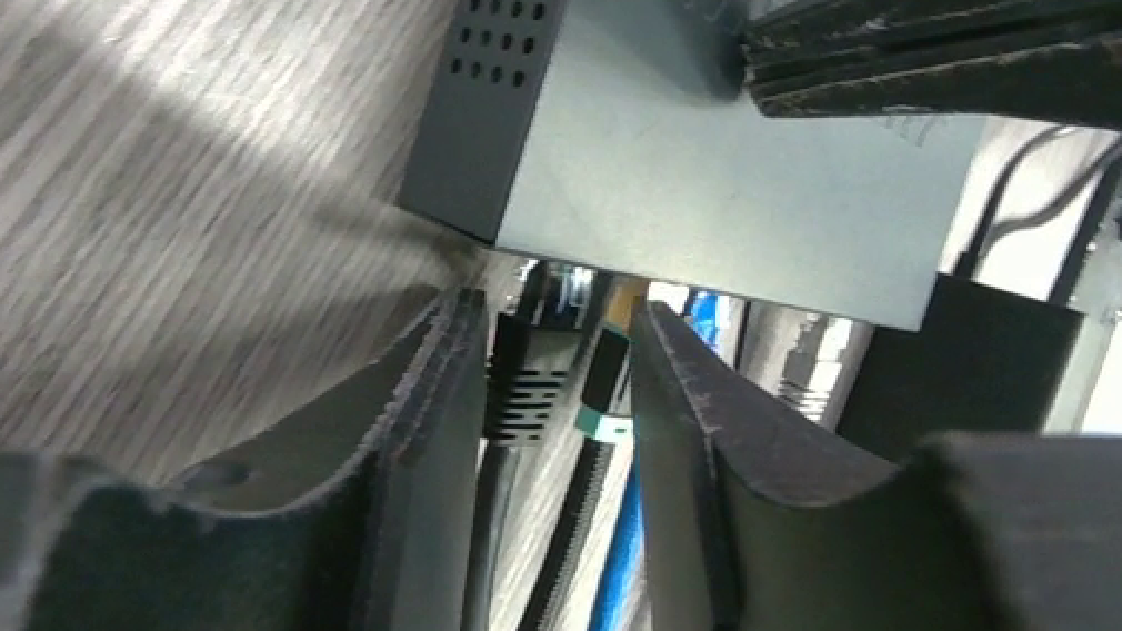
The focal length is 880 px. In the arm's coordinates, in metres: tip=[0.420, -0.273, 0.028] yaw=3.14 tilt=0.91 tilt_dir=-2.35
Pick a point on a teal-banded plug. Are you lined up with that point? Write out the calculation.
Teal-banded plug: at (609, 387)
Where the gripper would land if lowered straight down: (551, 309)
Gap right in the image ≈ 0.015 m
Gap up in the image ≈ -0.020 m
Image right, in the arm's axes = (cos(yaw), sin(yaw)) = (cos(3.14), sin(3.14)) = (-1.000, 0.002)
Image up, in the arm's axes = (-sin(yaw), cos(yaw)) = (-0.002, -1.000)
Move = gap right * image right + gap up * image up = 0.015 * (-1.000, 0.002) + (-0.020) * (-0.002, -1.000) = (-0.015, 0.020) m
Target = tip + move = (0.420, -0.273) + (-0.015, 0.020) = (0.405, -0.253) m
Length of the move = sqrt((-0.015)^2 + 0.020^2) = 0.025 m
Lined up (within 0.02 m)? 0.025 >= 0.02, so no
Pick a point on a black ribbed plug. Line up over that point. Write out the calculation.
Black ribbed plug: at (525, 376)
Where the gripper would land if lowered straight down: (551, 309)
Gap right in the image ≈ -0.009 m
Gap up in the image ≈ -0.008 m
Image right, in the arm's axes = (cos(yaw), sin(yaw)) = (cos(3.14), sin(3.14)) = (-1.000, 0.002)
Image up, in the arm's axes = (-sin(yaw), cos(yaw)) = (-0.002, -1.000)
Move = gap right * image right + gap up * image up = -0.009 * (-1.000, 0.002) + (-0.008) * (-0.002, -1.000) = (0.009, 0.008) m
Target = tip + move = (0.420, -0.273) + (0.009, 0.008) = (0.429, -0.265) m
Length of the move = sqrt(0.009^2 + 0.008^2) = 0.012 m
Lined up to begin with (within 0.02 m)? 0.012 < 0.02, so yes
